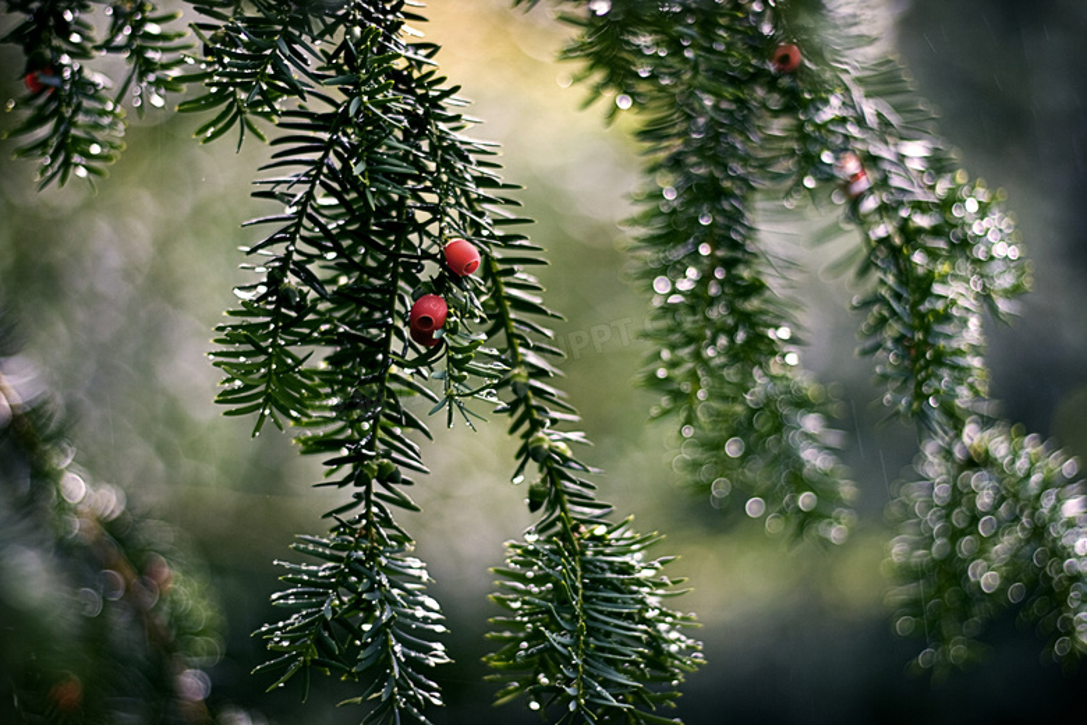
The straight-line distance between the pair of red berries at (x=436, y=304) and the slender green sprig at (x=574, y=570) is 8.3 cm.
The picture puts the slender green sprig at (x=574, y=570) at a depth of 27.3 cm.
Edge to edge, the slender green sprig at (x=574, y=570) spans 4.8 cm.
The span of the pair of red berries along its longest direction is 2.7 cm.
